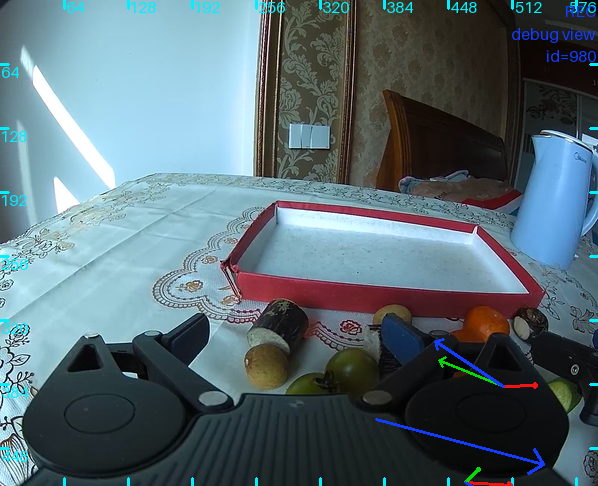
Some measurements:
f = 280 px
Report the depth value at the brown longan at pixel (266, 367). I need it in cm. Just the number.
15.5
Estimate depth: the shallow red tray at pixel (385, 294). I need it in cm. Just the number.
21.5
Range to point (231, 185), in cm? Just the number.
60.3
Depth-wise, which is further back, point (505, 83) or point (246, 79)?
point (505, 83)
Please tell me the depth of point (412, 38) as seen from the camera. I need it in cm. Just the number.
107.8
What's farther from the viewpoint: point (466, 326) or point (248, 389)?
point (466, 326)
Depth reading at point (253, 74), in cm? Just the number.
78.8
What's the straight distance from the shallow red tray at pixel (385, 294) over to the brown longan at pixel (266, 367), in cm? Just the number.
11.2
